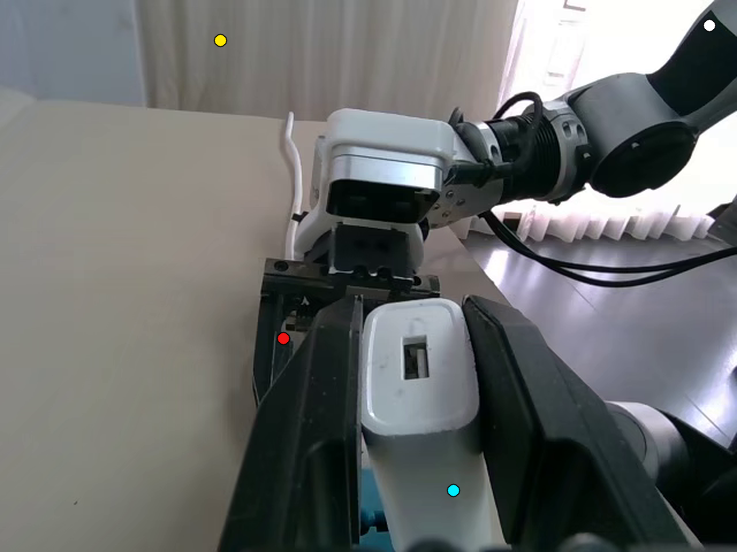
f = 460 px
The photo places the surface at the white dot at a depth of 262 millimetres.
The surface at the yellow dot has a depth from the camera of 1135 millimetres.
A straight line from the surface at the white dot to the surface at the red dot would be 300 millimetres long.
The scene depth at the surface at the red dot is 192 millimetres.
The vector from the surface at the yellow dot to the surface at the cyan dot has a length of 1291 millimetres.
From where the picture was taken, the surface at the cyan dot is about 83 millimetres away.
